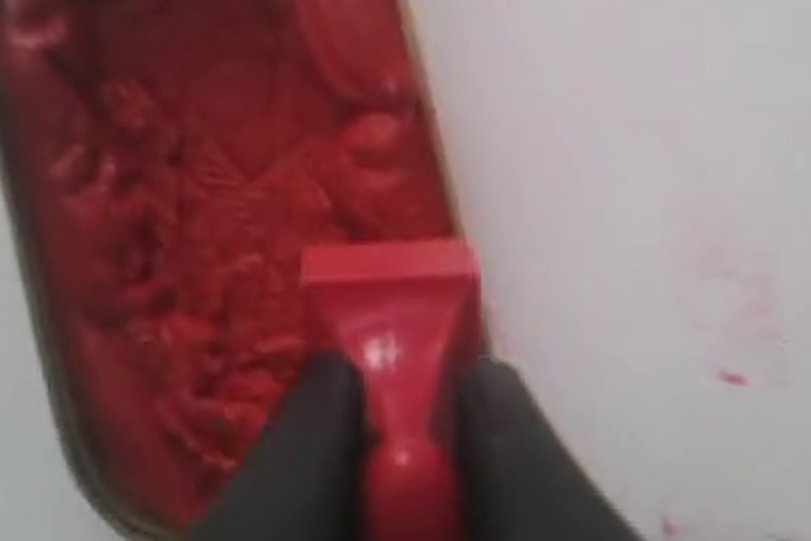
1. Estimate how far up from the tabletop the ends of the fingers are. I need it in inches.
To bring its tips level with the tabletop, the hand must descend 4.6 inches.
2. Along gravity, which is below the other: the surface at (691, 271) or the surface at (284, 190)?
The one that's lower is the surface at (691, 271).
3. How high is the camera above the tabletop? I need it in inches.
The camera is 9.4 inches above the tabletop.
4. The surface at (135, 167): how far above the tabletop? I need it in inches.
Relative to the tabletop, the height of the surface at (135, 167) is 1.1 inches.
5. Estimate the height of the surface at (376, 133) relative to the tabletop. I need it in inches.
Measured up from the tabletop, the surface at (376, 133) is at 1.2 inches.
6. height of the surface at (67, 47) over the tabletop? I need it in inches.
The surface at (67, 47) is 1.4 inches above the tabletop.
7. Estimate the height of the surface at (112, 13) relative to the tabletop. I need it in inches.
The surface at (112, 13) is 1.3 inches above the tabletop.
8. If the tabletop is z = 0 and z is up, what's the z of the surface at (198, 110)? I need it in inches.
Relative to the tabletop, the height of the surface at (198, 110) is 1.1 inches.
